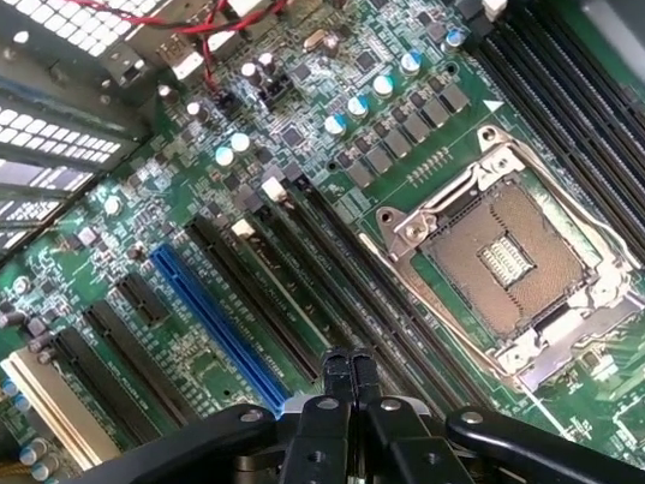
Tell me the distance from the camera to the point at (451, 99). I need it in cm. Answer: 19.9 cm
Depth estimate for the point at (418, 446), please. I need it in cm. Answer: 9.0 cm
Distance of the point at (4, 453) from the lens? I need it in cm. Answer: 21.6 cm
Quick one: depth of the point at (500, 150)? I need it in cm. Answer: 20.4 cm
